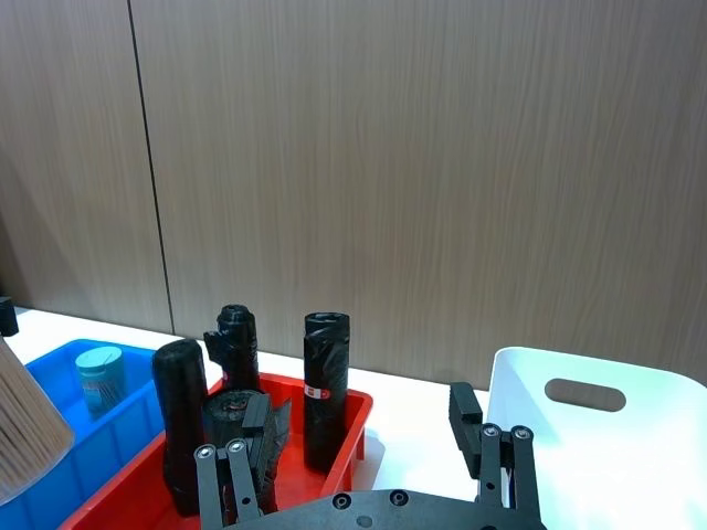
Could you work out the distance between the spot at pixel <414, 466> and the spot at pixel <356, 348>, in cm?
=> I get 21.0cm.
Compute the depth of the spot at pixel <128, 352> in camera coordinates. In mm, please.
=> Close to 546mm.
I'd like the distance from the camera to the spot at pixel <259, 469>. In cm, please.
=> Maybe 13.7cm.
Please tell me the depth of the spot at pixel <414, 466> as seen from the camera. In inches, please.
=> The depth is 18.4in.
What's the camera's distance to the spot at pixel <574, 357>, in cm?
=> 45.9cm.
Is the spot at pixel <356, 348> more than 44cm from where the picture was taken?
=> Yes.
